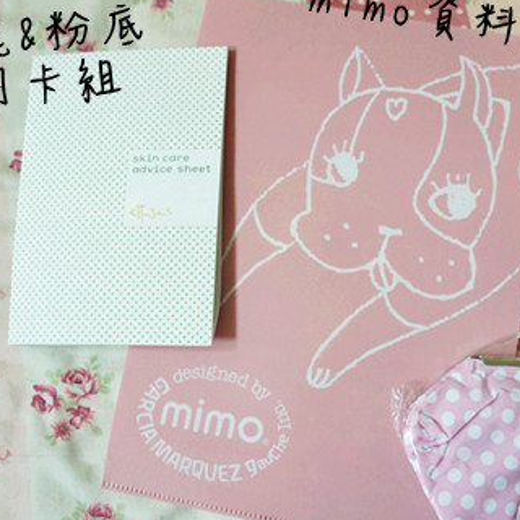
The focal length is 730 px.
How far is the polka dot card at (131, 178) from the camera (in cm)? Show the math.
Edges: (118, 50), (118, 345)
Real size: about 17.8 cm
Apparent size = 345 - 50 = 295 px
Depth = focal length * real size / apparent size = 730 * 17.8 / 295 = 44.0 cm
